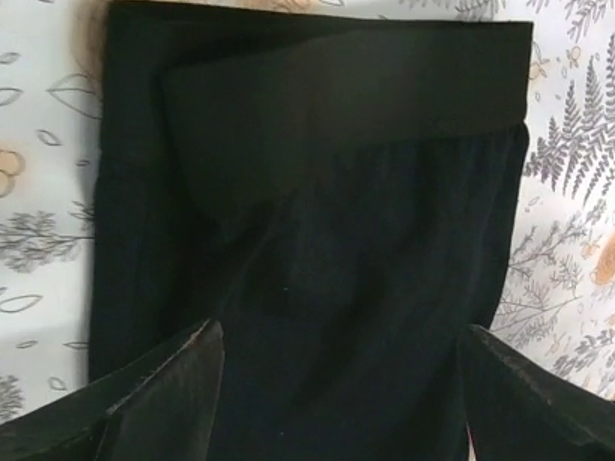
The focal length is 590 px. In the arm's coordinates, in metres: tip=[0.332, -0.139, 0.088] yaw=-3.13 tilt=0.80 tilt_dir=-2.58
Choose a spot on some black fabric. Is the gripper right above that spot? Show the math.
Black fabric: at (390, 135)
Going straight down, the gripper lands at: (245, 273)
Offset right in the image: about 0.065 m
Offset up in the image: about 0.029 m
Image right, in the arm's axes = (cos(yaw), sin(yaw)) = (cos(-3.13), sin(-3.13)) = (-1.000, -0.012)
Image up, in the arm's axes = (-sin(yaw), cos(yaw)) = (0.012, -1.000)
Move = offset right * image right + offset up * image up = 0.065 * (-1.000, -0.012) + 0.029 * (0.012, -1.000) = (-0.065, -0.030) m
Target = tip + move = (0.332, -0.139) + (-0.065, -0.030) = (0.267, -0.169) m
Distance to move = sqrt((-0.065)^2 + (-0.030)^2) = 0.072 m
Lined up (within 0.02 m)? 0.072 >= 0.02, so no
